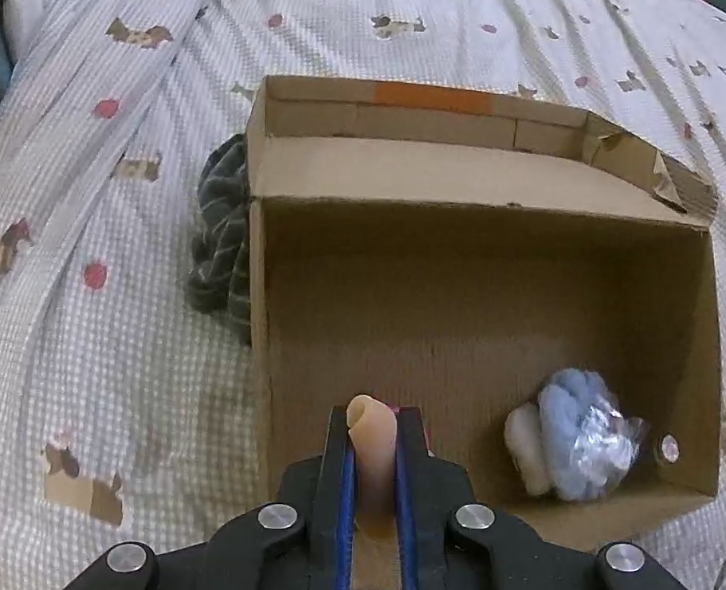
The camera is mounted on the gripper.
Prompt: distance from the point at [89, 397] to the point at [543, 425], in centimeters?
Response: About 30.1 cm

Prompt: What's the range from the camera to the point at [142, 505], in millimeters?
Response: About 266 mm

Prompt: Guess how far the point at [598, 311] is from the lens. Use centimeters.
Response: About 35.0 cm

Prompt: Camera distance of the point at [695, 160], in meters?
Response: About 0.515 m

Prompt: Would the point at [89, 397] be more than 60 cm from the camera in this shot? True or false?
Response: False

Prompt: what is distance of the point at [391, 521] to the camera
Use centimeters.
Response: About 10.4 cm

